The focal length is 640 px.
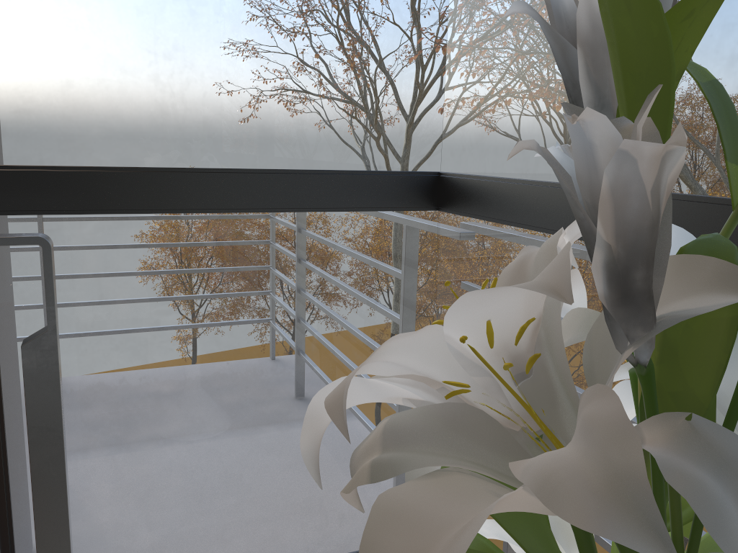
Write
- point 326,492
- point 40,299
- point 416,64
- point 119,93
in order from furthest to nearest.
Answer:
point 416,64 > point 326,492 > point 119,93 > point 40,299

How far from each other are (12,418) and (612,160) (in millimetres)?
5829

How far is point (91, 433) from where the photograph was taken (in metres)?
5.92

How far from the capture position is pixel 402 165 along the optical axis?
22480 mm

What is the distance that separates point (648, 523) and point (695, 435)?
4cm

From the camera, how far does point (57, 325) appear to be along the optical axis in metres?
1.00

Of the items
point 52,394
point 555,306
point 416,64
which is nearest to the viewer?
point 555,306

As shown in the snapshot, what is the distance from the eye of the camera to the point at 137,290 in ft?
11.5

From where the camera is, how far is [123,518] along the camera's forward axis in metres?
5.50

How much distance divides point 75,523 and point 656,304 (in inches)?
235

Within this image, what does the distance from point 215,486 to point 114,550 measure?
41.1 inches

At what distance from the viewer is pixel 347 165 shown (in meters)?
4.13

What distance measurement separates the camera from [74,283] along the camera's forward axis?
3.34m

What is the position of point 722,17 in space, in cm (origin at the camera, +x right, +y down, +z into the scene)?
(157, -112, 283)

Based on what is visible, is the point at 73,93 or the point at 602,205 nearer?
the point at 602,205

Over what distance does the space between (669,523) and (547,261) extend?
9.5 inches

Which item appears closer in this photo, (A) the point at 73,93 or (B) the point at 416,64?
(A) the point at 73,93

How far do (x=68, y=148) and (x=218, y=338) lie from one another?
128 centimetres

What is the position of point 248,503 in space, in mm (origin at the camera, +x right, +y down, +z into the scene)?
(-1107, 2144, 5863)

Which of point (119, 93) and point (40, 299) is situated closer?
point (40, 299)

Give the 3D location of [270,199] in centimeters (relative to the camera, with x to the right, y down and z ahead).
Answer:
(-21, -15, 139)

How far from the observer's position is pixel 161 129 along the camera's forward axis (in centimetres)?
356

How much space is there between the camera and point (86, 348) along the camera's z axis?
11.0 feet
